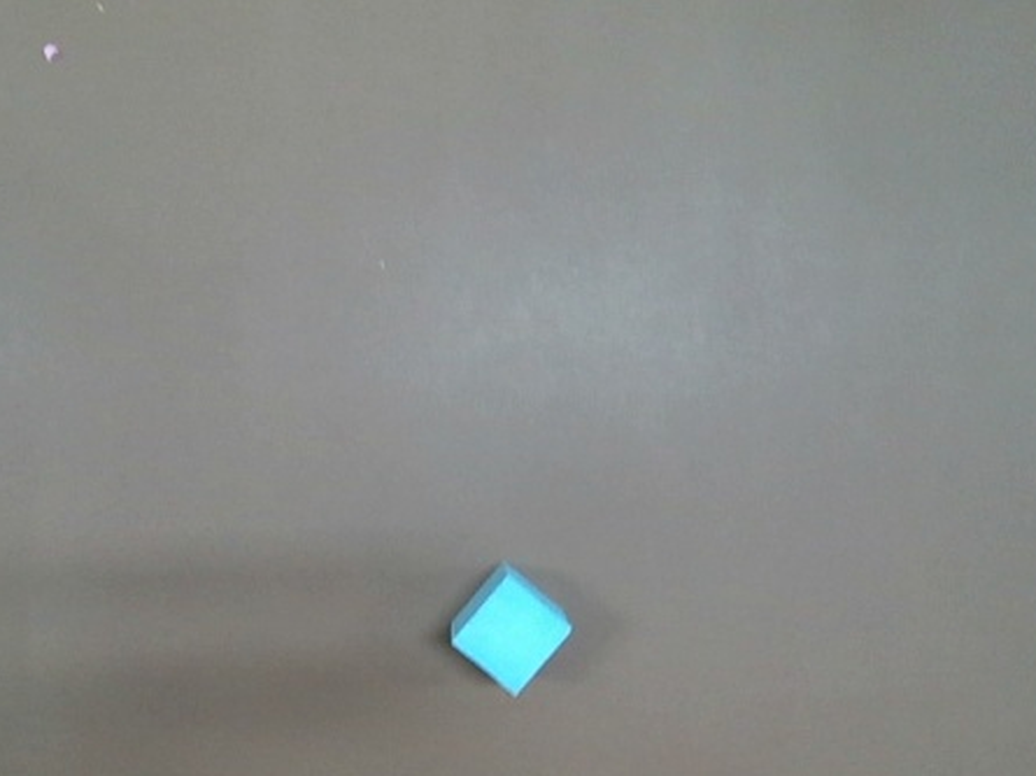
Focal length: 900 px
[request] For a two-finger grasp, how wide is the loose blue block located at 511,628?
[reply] 6.7 centimetres
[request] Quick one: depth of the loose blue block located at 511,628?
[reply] 61.3 centimetres
